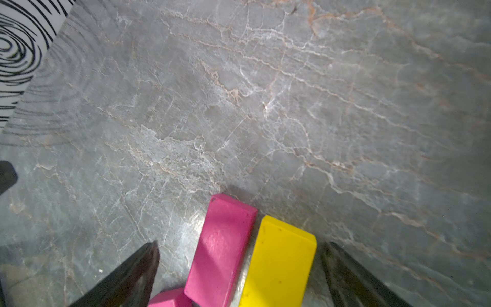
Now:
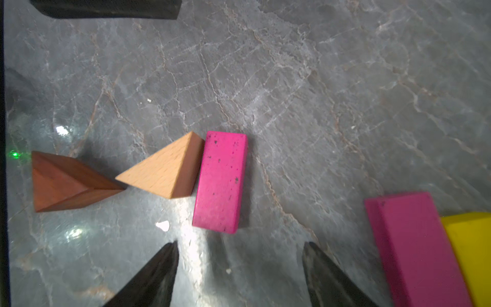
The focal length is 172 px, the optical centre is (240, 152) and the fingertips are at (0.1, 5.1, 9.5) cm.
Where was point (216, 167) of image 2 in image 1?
out of view
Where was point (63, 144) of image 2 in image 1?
out of view
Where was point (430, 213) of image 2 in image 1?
out of view
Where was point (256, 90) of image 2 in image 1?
[179, 227]
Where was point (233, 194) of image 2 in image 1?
out of view
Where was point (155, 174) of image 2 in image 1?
out of view
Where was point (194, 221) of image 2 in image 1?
out of view
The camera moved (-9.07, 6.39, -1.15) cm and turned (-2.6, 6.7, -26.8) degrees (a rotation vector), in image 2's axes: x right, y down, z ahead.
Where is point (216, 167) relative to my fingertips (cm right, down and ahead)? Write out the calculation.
Match in image 1: out of view, so can't triangulate
Depth by eye ~ 11.6 cm
Right of the camera = (x - centre x) * depth / focal length = (216 - 240) * 11.6 / 172 = -1.6 cm
Down from the camera = (y - centre y) * depth / focal length = (167 - 152) * 11.6 / 172 = 1.0 cm
From the fingertips = (right, down, depth) - fingertips = (-1.6, 1.0, 11.6) - (0.1, 5.1, 9.5) = (-1.7, -4.1, 2.1) cm
Between the fingers? no
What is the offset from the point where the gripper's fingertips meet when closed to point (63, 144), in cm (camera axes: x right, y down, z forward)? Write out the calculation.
Match in image 1: out of view, so can't triangulate
Depth by eye ~ 15.4 cm
Right of the camera = (x - centre x) * depth / focal length = (63 - 240) * 15.4 / 172 = -15.8 cm
Down from the camera = (y - centre y) * depth / focal length = (144 - 152) * 15.4 / 172 = -0.7 cm
From the fingertips = (right, down, depth) - fingertips = (-15.8, -0.7, 15.4) - (0.1, 5.1, 9.5) = (-15.9, -5.8, 5.9) cm
Between the fingers? no
